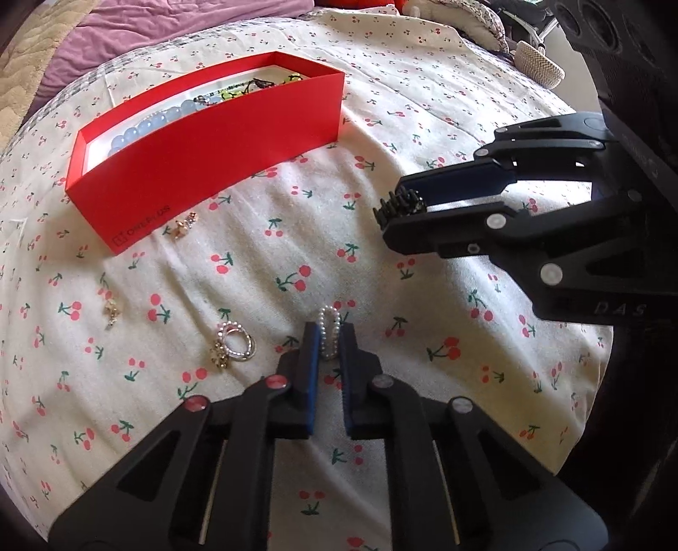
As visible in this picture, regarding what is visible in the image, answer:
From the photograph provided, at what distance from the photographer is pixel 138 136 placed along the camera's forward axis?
0.119 meters

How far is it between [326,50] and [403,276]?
35.3cm

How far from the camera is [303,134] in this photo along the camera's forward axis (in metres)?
0.161

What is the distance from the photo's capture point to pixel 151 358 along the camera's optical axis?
99 millimetres

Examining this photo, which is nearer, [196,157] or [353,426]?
[353,426]

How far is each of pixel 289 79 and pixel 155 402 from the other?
208 millimetres

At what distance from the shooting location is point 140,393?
0.290 ft

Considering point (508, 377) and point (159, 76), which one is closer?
point (508, 377)

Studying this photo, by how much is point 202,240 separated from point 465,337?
14.7 cm

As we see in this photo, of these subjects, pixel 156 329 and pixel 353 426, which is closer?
pixel 353 426

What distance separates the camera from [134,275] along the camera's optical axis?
0.381 feet

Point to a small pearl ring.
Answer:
(328, 334)

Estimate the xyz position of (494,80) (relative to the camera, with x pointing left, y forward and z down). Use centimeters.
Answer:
(-29.0, 29.4, -32.5)

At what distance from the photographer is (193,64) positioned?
9.63 inches

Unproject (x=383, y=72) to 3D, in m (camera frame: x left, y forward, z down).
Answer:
(-0.075, 0.273, -0.261)

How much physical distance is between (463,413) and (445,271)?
0.077 meters

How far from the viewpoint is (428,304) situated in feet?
0.410

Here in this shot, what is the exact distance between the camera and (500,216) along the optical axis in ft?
0.240

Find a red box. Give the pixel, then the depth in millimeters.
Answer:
(203, 169), 130 millimeters

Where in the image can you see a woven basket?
(538, 68)
